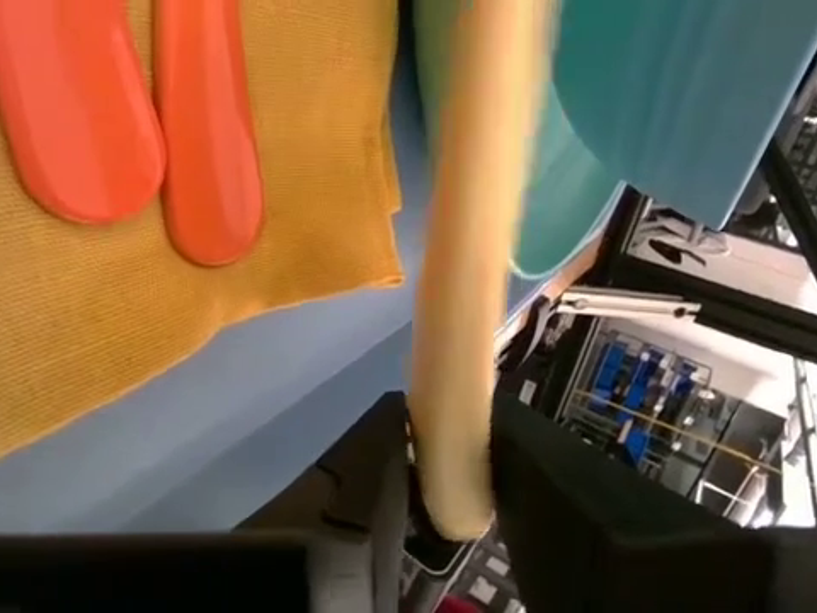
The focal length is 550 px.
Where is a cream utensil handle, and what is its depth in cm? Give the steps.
Location: (492, 99)
Edges: (425, 260), (508, 271)
Size in the image = √((508 − 425)² + (271 − 260)²) = 84 px
True size ≈ 1.4 cm
Depth = focal length × true size ÷ size in the image = 550 × 1.4 ÷ 84 = 9.2 cm
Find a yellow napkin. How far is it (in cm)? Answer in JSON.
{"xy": [19, 312], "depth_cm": 7.5}
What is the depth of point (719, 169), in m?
0.18
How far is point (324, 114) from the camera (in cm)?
11.4
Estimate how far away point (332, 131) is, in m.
0.12
